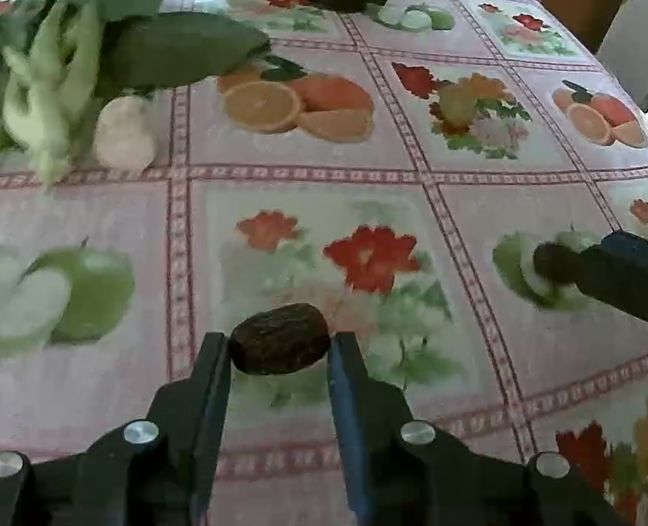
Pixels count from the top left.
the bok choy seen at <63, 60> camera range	0.172 m
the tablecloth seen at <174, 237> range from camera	0.170 m
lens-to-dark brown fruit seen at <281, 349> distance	0.120 m
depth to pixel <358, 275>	0.180 m
